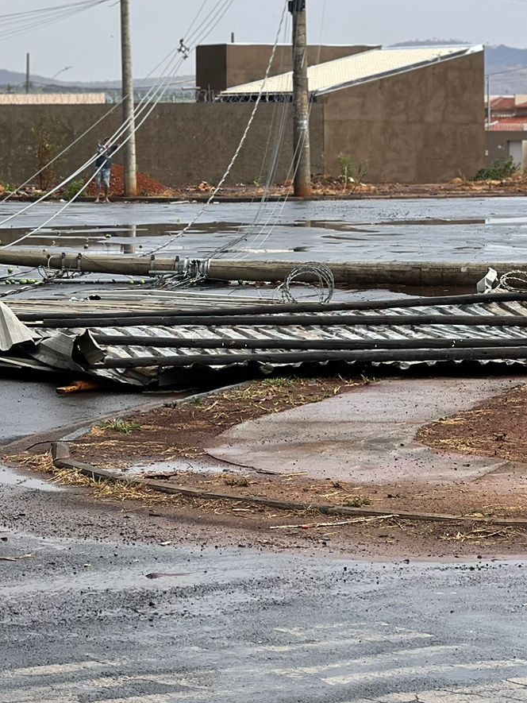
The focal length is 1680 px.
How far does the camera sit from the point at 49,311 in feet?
55.2

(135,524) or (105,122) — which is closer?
(135,524)

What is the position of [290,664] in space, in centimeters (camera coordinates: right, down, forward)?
(10, 112, 605)

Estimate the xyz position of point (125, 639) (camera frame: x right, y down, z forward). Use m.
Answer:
(-0.53, 1.09, 6.40)

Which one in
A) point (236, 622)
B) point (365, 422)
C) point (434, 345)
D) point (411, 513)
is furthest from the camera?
point (434, 345)

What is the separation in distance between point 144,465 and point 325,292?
33.3 feet

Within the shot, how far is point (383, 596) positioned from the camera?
7015 millimetres

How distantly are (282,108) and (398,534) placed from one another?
6101cm

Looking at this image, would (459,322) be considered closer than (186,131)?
Yes

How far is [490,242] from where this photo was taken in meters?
29.3

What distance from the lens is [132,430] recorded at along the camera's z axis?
11353 millimetres

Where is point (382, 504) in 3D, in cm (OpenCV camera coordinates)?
(62, 80, 886)

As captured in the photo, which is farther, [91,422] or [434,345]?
[434,345]

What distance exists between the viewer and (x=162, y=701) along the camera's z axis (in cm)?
562

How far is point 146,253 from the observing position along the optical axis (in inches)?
1063

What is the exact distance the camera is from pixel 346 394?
12874mm

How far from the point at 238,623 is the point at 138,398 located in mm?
6598

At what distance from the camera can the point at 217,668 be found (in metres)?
6.01

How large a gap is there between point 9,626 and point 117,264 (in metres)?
16.3

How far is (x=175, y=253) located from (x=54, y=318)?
424 inches

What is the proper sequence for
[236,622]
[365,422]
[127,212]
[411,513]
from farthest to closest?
1. [127,212]
2. [365,422]
3. [411,513]
4. [236,622]

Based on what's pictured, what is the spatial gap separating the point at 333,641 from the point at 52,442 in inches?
195

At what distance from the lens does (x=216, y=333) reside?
14724mm
